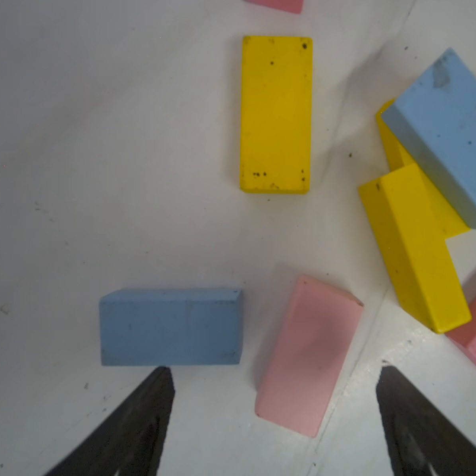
Question: Suppose the pale pink block at (323,313) gets nudged to the right in the picture; would it end up more centred?
Answer: no

Question: In a horizontally flipped copy of this photo, is the blue square block at (445,119) to the right or left of the pale pink block at (323,313)?
Answer: left

